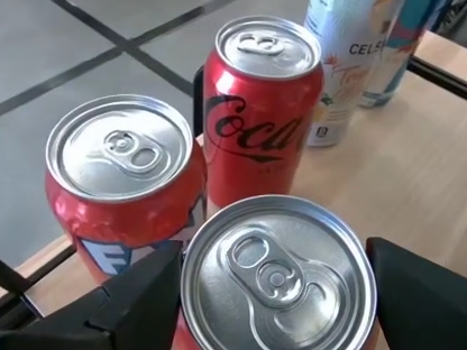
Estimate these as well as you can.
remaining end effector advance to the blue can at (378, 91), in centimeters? 23.6 cm in the pointing direction.
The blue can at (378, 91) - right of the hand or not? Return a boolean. true
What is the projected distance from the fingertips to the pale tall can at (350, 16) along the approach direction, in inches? About 5.4 in, forward only.
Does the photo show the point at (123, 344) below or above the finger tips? In the photo, the point at (123, 344) is below the finger tips.
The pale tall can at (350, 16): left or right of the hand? Going by the photo, right.
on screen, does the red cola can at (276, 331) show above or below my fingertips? In the photo, the red cola can at (276, 331) is below the fingertips.
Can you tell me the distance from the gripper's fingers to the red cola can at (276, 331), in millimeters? It measures 27 mm.
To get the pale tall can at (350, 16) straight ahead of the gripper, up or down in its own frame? Move up.
